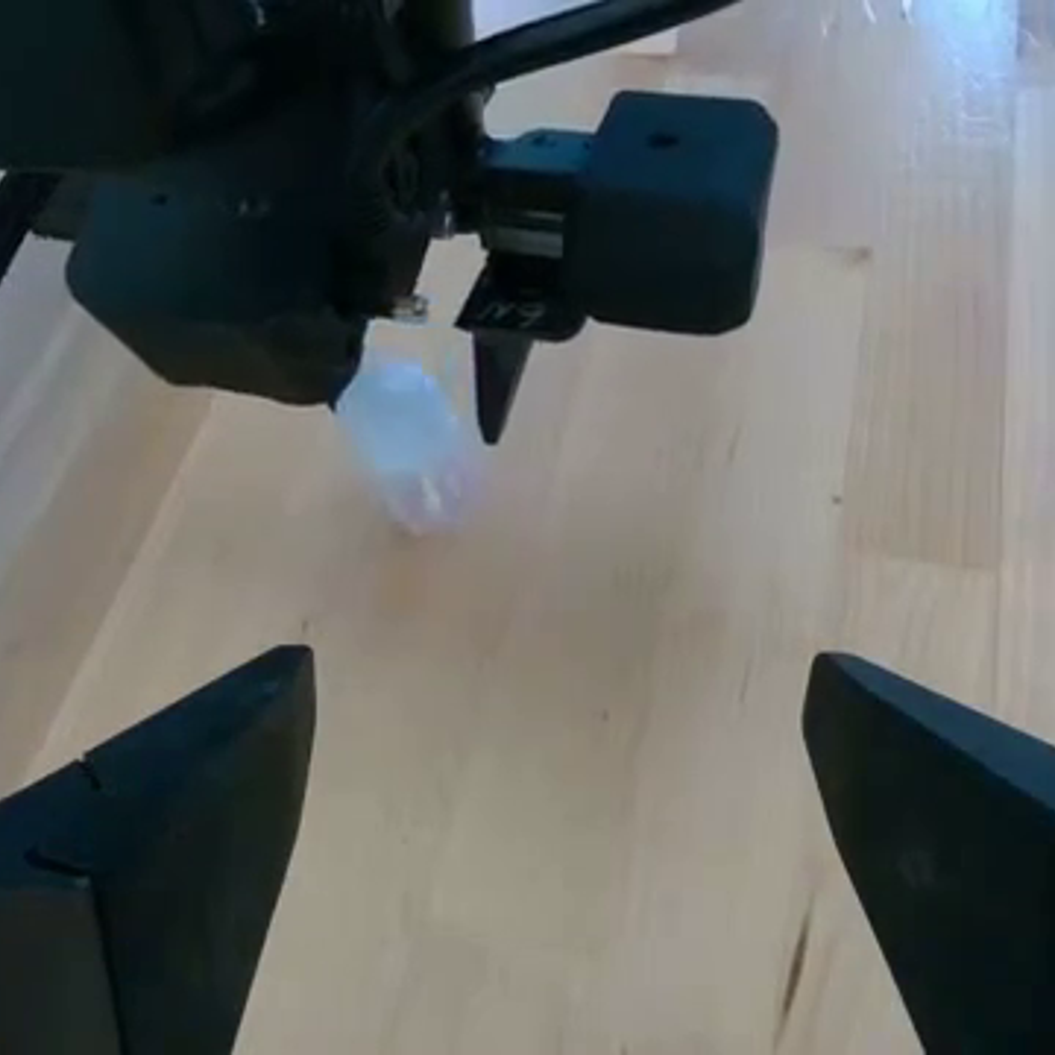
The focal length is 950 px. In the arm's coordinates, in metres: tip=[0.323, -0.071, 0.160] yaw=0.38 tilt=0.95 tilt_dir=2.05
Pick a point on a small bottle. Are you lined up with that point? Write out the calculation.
Small bottle: at (414, 441)
Spot straight below the gripper: (608, 963)
Offset right in the image ≈ -0.045 m
Offset up in the image ≈ 0.138 m
Image right, in the arm's axes = (cos(yaw), sin(yaw)) = (cos(0.38), sin(0.38)) = (0.929, 0.371)
Image up, in the arm's axes = (-sin(yaw), cos(yaw)) = (-0.371, 0.929)
Move = offset right × image right + offset up × image up = -0.045 × (0.929, 0.371) + 0.138 × (-0.371, 0.929) = (-0.093, 0.112) m
Goal = tip + move = (0.323, -0.071) + (-0.093, 0.112) = (0.230, 0.041) m
Length of the move = √((-0.093)² + 0.112²) = 0.146 m
Lined up (within 0.02 m)? 0.146 ≥ 0.02, so no
